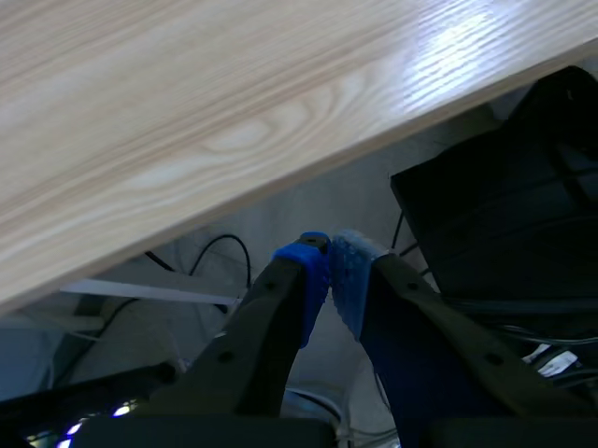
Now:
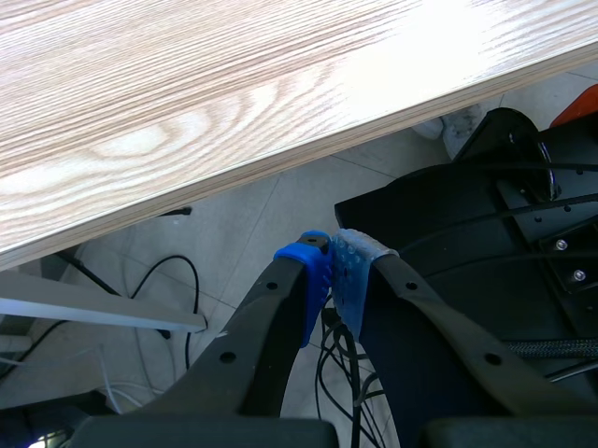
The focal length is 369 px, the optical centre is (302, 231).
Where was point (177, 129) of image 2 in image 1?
[272, 125]
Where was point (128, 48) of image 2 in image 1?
[216, 53]
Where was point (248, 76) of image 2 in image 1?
[330, 70]
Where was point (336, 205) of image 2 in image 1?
[393, 177]
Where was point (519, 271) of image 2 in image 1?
[582, 232]
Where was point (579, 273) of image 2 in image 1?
out of view
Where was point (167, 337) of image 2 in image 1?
[225, 311]
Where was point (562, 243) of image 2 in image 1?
out of view
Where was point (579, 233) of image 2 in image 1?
out of view
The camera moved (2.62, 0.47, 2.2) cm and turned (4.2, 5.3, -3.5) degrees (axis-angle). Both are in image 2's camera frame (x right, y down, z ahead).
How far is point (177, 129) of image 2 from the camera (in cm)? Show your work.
In image 1: (272, 125)
Lens distortion: small
Without the rotation = (272, 125) rotated by (-4.2, -5.3, 3.5) degrees = (244, 150)
Parallax in x = 244 - 177 = 67 px
Pixels from centre = 244 - 302 = -58 px
Depth = (focal length * move right - pixels from centre * move ahead) / parallax = (369 * 2.62 - (-58) * 2.2) / 67 = (966.78 - (-127.6)) / 67 = 1094.38 / 67 = 16.3 cm
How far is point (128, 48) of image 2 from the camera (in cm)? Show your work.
In image 1: (216, 53)
Lens distortion: small
Without the rotation = (216, 53) rotated by (-4.2, -5.3, 3.5) degrees = (193, 76)
Parallax in x = 193 - 128 = 65 px
Pixels from centre = 193 - 302 = -109 px
Depth = (focal length * move right - pixels from centre * move ahead) / parallax = (369 * 2.62 - (-109) * 2.2) / 65 = (966.78 - (-239.8)) / 65 = 1206.58 / 65 = 18.6 cm
